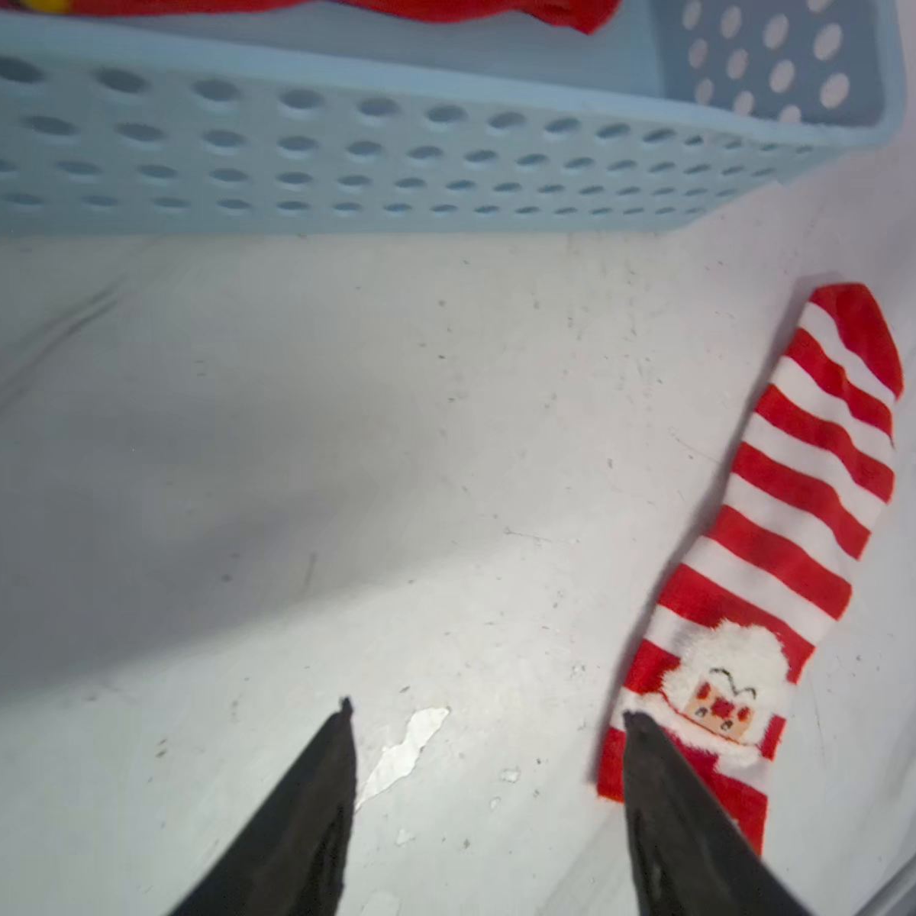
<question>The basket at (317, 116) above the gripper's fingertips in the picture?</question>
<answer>Yes</answer>
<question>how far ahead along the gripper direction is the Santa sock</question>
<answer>10.4 cm</answer>
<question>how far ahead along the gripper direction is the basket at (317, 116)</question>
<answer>5.9 cm</answer>
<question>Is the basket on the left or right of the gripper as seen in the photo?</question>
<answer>Left</answer>
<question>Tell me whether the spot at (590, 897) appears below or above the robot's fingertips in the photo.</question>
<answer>Below</answer>
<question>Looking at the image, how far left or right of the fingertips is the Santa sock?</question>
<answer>Right: 10.8 cm</answer>
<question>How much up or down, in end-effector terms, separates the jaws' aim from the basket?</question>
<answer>Up: 9.8 cm</answer>
